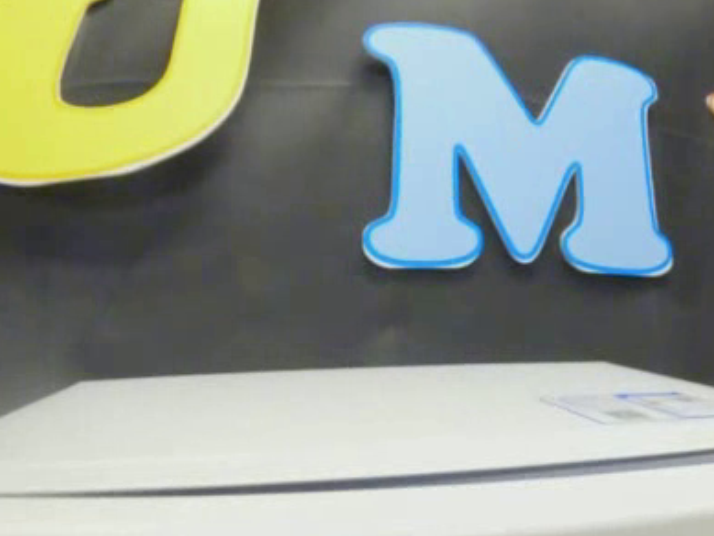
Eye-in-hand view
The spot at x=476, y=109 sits 23.5 inches from the camera.
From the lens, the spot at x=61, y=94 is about 20.2 inches away.
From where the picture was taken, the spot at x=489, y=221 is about 23.0 inches away.
